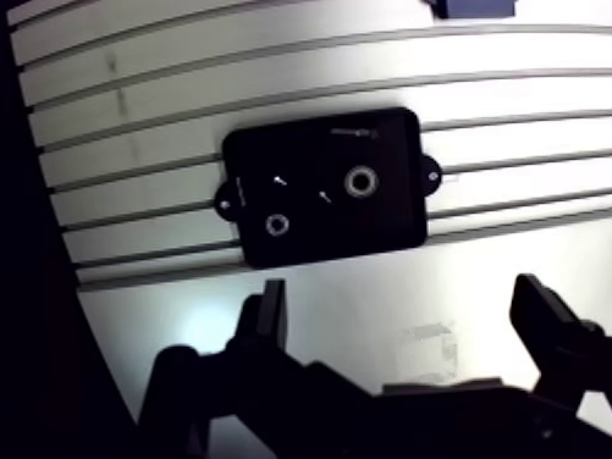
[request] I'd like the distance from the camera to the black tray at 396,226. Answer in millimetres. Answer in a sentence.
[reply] Relative to the camera, the black tray at 396,226 sits at a depth of 497 mm.
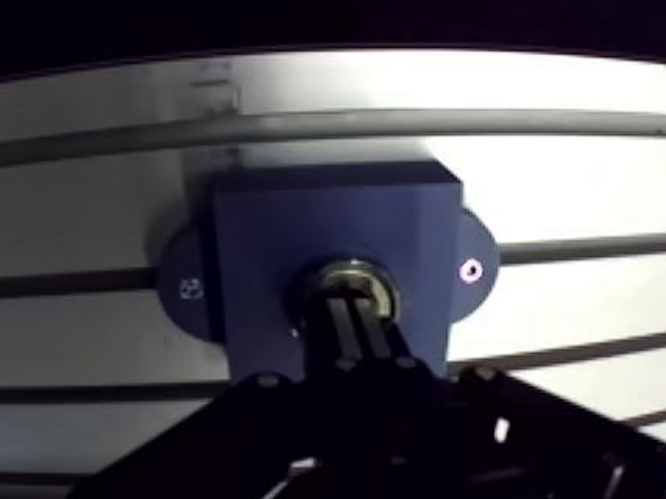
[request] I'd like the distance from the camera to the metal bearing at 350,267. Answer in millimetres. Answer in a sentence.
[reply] Relative to the camera, the metal bearing at 350,267 sits at a depth of 178 mm.
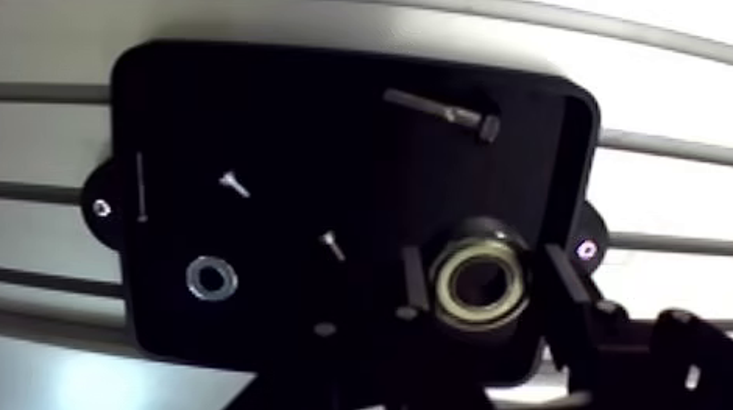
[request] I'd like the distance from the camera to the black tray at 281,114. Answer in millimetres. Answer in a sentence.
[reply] Relative to the camera, the black tray at 281,114 sits at a depth of 238 mm.
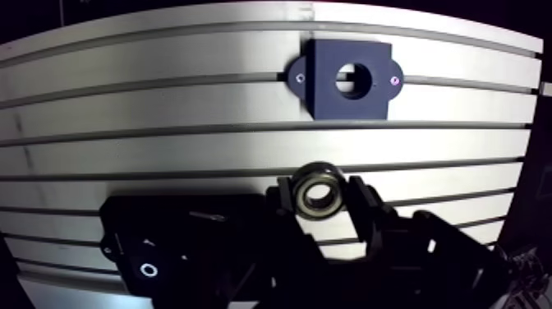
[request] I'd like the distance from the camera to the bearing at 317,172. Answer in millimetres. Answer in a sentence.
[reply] Relative to the camera, the bearing at 317,172 sits at a depth of 174 mm.
